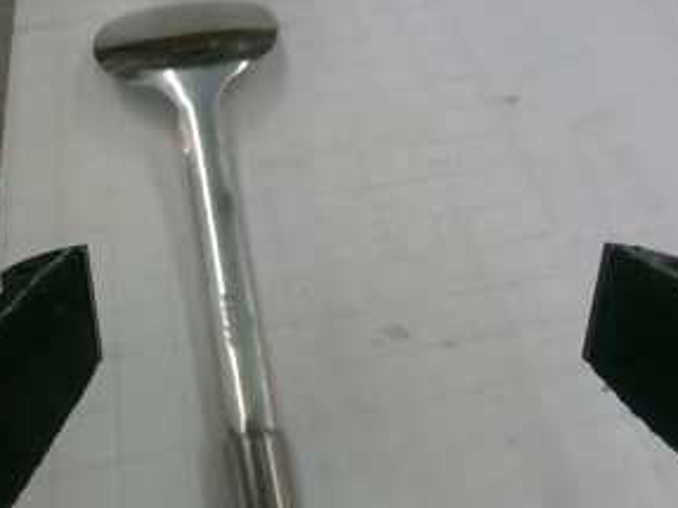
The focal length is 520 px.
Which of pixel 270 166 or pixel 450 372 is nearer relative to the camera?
pixel 450 372

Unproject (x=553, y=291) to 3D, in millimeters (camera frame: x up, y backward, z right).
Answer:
(-16, -228, 90)

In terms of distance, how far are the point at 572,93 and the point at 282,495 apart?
0.245 meters

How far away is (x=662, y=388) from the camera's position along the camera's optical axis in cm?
8.3

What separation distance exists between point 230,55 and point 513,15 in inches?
6.77

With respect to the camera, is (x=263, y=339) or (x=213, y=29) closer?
(x=263, y=339)

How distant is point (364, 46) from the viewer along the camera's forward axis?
11.24 inches

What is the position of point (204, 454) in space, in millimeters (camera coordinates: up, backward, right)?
(-72, -182, -49)

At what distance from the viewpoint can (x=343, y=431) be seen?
192 mm

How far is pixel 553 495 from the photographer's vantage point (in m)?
0.191

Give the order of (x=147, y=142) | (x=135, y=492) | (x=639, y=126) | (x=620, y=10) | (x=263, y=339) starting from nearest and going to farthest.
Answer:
(x=135, y=492) → (x=263, y=339) → (x=147, y=142) → (x=639, y=126) → (x=620, y=10)

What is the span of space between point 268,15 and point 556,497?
26.8cm

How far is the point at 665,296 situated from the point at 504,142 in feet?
0.639

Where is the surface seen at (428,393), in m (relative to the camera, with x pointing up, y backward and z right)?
(-0.053, -0.202, 0.034)

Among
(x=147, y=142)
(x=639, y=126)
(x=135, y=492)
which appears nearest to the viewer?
(x=135, y=492)

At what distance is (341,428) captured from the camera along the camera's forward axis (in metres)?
0.192

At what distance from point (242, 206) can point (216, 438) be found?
3.92 inches

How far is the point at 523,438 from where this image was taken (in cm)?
19.8

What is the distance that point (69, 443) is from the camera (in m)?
0.178

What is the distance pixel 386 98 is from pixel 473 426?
0.164 m

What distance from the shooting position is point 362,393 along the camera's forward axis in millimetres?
199

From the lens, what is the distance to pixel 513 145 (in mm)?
263

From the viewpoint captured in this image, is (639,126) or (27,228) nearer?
(27,228)
